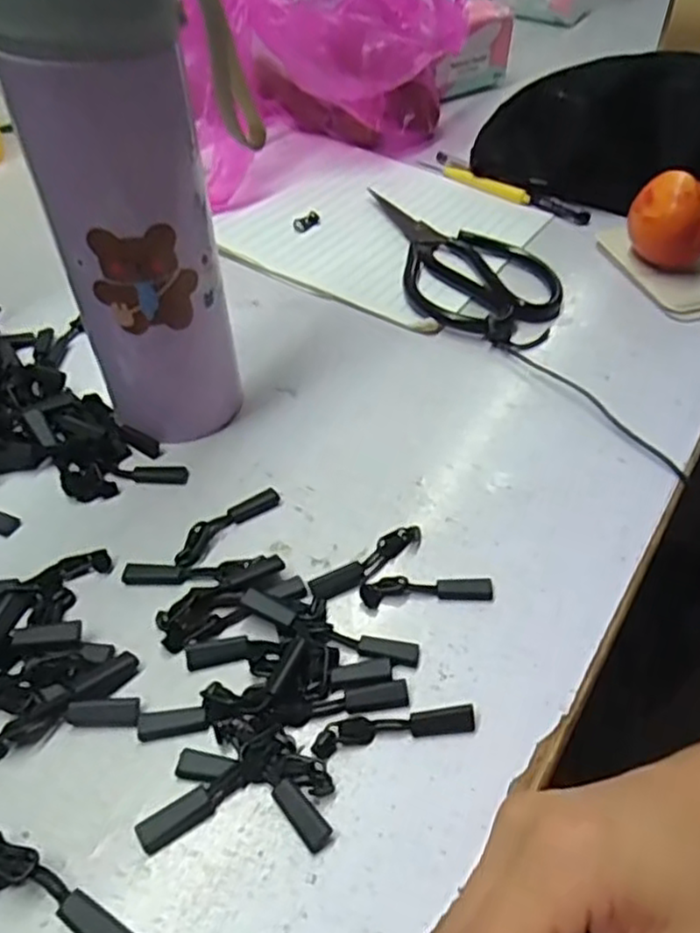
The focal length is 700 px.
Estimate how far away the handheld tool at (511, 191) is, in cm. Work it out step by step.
Opposite edges: (436, 165), (589, 221)
Real size across the view ≈ 12.8 cm
Size in pixels = √((589 - 436)² + (221 - 165)²) = 163 px
Depth = focal length · real size / size in pixels = 700 · 12.8 / 163 = 55.0 cm
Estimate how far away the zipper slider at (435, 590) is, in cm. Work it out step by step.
Opposite edges: (359, 594), (492, 586)
Real size across the view ≈ 5.7 cm
Size in pixels = √((492 - 359)² + (594 - 586)²) = 133 px
Depth = focal length · real size / size in pixels = 700 · 5.7 / 133 = 30.0 cm
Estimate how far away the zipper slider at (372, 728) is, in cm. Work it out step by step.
Opposite edges: (313, 743), (475, 714)
Real size across the view ≈ 6.0 cm
Size in pixels = √((475 - 313)² + (743 - 714)²) = 165 px
Depth = focal length · real size / size in pixels = 700 · 6.0 / 165 = 25.5 cm
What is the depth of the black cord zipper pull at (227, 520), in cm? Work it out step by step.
Opposite edges: (174, 562), (275, 490)
Real size across the view ≈ 5.6 cm
Size in pixels = √((275 - 174)² + (562 - 490)²) = 124 px
Depth = focal length · real size / size in pixels = 700 · 5.6 / 124 = 31.6 cm
